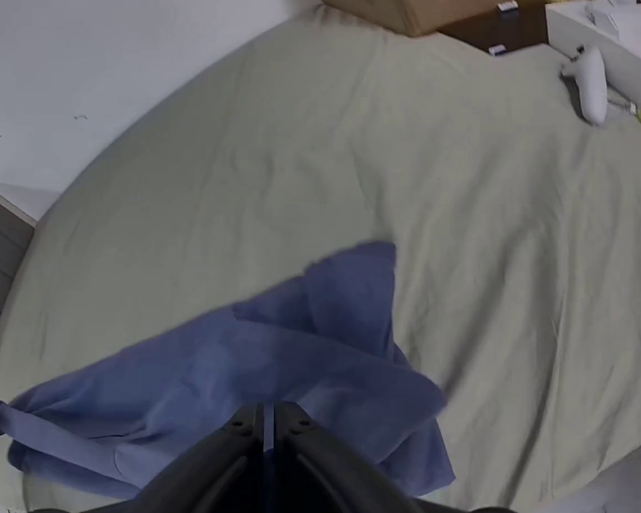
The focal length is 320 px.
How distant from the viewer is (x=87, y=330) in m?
0.376

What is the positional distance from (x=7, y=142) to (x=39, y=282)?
2.399 ft

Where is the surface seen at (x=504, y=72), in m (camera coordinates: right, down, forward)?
(0.251, -0.239, 0.333)

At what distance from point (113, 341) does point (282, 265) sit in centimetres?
25.3

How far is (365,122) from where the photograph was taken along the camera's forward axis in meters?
0.372

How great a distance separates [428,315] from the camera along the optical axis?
0.734 ft

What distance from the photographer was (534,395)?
167mm

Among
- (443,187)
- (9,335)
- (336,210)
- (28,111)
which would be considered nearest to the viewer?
(443,187)

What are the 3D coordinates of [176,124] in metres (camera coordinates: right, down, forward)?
(-0.338, -0.331, 0.675)

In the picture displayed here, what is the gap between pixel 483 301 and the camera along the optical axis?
21.3cm

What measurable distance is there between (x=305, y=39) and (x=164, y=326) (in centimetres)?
70.4

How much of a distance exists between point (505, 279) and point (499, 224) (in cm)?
4.9

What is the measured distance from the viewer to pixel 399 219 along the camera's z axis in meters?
0.277

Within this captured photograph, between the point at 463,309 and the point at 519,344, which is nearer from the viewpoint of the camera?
the point at 519,344

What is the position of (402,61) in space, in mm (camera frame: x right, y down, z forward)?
(136, -300, 427)

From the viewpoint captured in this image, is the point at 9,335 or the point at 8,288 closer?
the point at 9,335

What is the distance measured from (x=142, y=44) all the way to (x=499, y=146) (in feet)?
3.465

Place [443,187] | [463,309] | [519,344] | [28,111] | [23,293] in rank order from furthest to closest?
1. [28,111]
2. [23,293]
3. [443,187]
4. [463,309]
5. [519,344]

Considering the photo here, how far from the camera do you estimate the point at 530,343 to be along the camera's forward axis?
0.184m

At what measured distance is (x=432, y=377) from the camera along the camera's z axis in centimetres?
20.0

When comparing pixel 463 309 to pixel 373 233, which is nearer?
pixel 463 309

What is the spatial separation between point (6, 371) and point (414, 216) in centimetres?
90.8

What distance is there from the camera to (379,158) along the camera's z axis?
32.8cm
